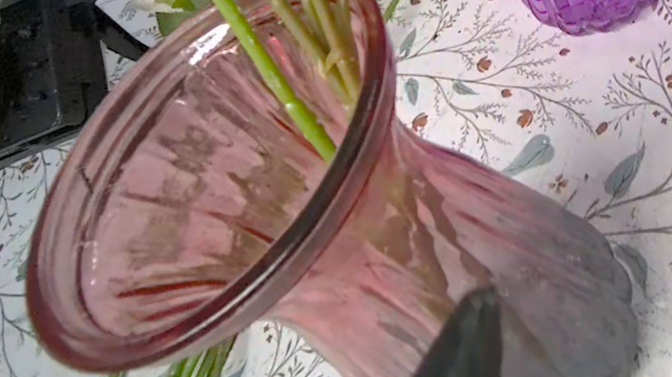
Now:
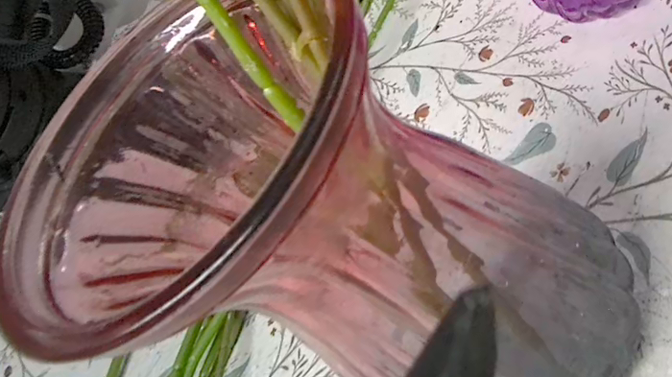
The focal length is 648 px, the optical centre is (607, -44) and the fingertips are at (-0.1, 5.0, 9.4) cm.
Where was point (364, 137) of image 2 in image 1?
[390, 155]
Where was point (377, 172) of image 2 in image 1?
[398, 187]
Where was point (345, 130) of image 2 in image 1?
[377, 151]
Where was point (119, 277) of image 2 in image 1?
[151, 289]
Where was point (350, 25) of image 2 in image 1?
[383, 47]
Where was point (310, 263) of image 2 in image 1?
[336, 276]
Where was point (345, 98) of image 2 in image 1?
[378, 119]
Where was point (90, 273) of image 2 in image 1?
[124, 285]
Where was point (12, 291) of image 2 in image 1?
[49, 301]
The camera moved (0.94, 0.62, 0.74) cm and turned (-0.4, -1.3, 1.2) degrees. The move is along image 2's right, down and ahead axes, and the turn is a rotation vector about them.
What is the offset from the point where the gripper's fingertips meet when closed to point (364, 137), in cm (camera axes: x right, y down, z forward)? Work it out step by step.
In image 1: (390, 155)
Lens distortion: small
With the camera's turn undone = (390, 155) rotated by (0.4, 1.3, -1.2) degrees = (411, 153)
Shift in x = 411 - 364 = 47 px
Pixels from centre = 411 - 607 = -196 px
Depth = (focal length * move right - pixels from centre * move ahead) / shift = (648 * 0.94 - (-196) * 0.74) / 47 = (609.12 - (-145.04)) / 47 = 754.16 / 47 = 16.0 cm
Right of the camera ≈ -6.0 cm
Down from the camera ≈ 4.2 cm
Offset = (right, down, depth) - fingertips = (-6.0, 4.2, 16.0) - (-0.1, 5.0, 9.4) = (-5.9, -0.8, 6.6) cm
Would closing now pinch that exact spot? no
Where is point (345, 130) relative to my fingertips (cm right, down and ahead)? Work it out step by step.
In image 1: (377, 151)
Lens distortion: small
With the camera's turn undone = (377, 151) rotated by (0.4, 1.3, -1.2) degrees = (398, 149)
Shift in x = 398 - 345 = 53 px
Pixels from centre = 398 - 607 = -209 px
Depth = (focal length * move right - pixels from centre * move ahead) / shift = (648 * 0.94 - (-209) * 0.74) / 53 = (609.12 - (-154.66)) / 53 = 763.78 / 53 = 14.4 cm
Right of the camera ≈ -5.8 cm
Down from the camera ≈ 3.6 cm
Offset = (right, down, depth) - fingertips = (-5.8, 3.6, 14.4) - (-0.1, 5.0, 9.4) = (-5.7, -1.4, 5.0) cm
Would closing now pinch that exact spot? no
